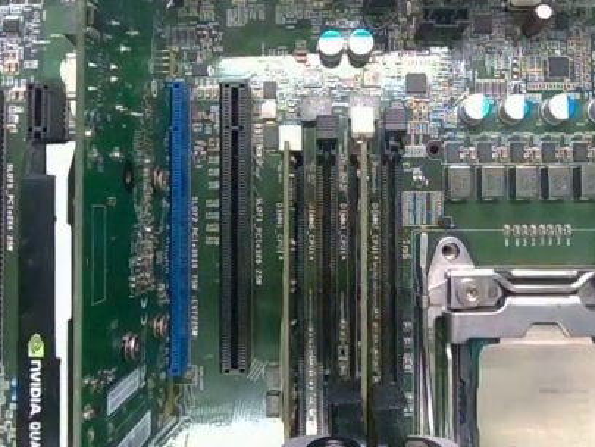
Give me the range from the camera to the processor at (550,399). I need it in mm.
It's about 177 millimetres away.
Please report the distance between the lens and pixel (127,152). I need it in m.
0.141 metres from the camera.
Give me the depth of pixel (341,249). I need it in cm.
It's roughly 18.6 centimetres from the lens.
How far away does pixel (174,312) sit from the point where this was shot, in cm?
About 18.0 centimetres.
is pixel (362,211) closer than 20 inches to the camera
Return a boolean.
true
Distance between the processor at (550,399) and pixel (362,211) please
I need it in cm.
approx 8.1 centimetres
